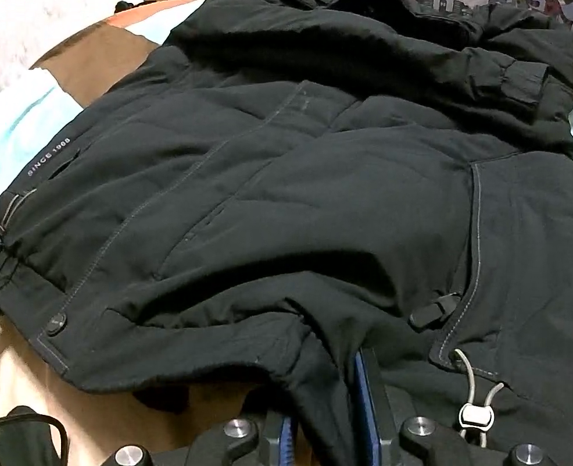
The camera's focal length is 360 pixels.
Relative to the camera, the point at (531, 42) sits at a depth of 31.5 centimetres.
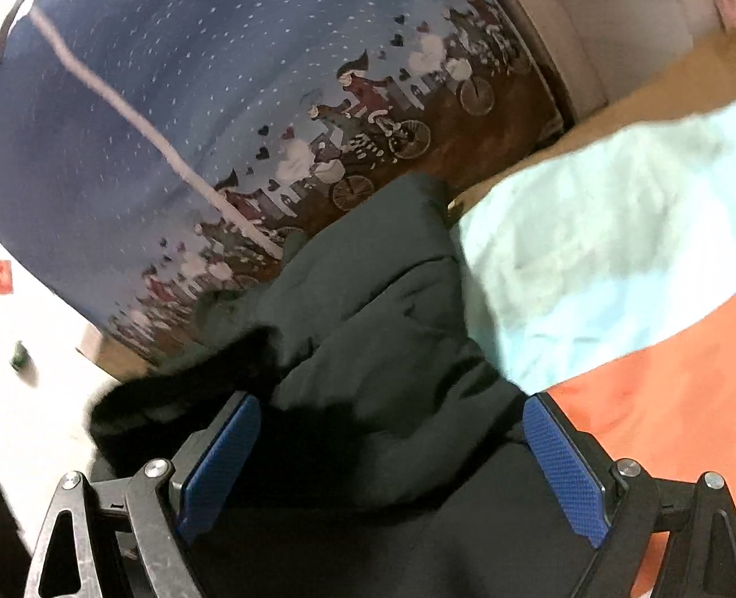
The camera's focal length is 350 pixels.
Relative to the camera, the point at (687, 351) sits at a depth of 11.2 centimetres.
